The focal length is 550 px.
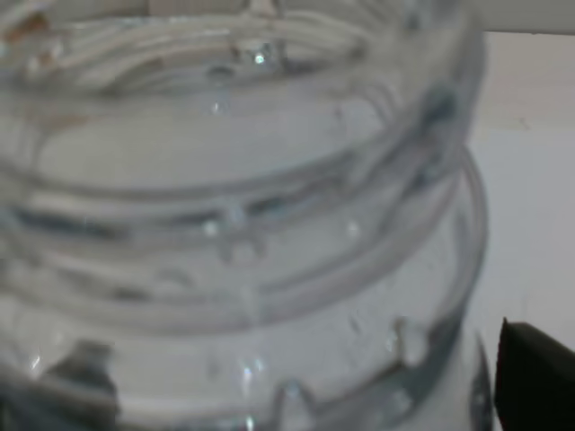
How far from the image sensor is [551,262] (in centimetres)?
23.2

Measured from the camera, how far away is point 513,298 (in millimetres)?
219

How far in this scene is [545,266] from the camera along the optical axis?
231 mm

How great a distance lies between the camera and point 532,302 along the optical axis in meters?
0.218
